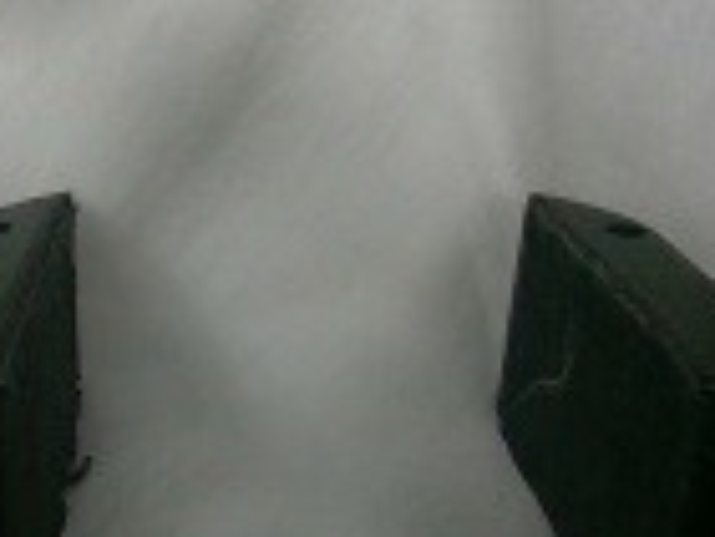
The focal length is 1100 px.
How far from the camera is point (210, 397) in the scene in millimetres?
111

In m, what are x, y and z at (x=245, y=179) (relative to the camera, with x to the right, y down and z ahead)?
(-0.013, -0.010, 0.126)

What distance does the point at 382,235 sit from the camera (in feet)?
0.407

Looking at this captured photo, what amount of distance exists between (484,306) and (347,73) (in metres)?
0.034

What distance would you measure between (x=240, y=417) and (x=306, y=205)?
2.7 cm

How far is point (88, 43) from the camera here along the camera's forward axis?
13.0cm

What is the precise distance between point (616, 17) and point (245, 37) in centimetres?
4.6

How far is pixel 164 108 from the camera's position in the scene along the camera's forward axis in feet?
0.413

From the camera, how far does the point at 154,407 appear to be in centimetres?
11.0

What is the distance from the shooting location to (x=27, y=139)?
123 millimetres

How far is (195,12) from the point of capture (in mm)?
133

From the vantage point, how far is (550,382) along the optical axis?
9.9cm

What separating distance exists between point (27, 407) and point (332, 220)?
0.174 ft

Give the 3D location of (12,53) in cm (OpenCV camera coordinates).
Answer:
(-4.2, -2.6, 13.0)

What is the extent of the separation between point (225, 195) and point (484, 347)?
0.108 feet

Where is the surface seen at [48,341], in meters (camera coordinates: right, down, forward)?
(-0.026, 0.006, 0.089)

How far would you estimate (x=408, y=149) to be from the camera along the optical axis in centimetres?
13.0

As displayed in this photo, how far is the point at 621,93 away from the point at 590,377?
5.1cm
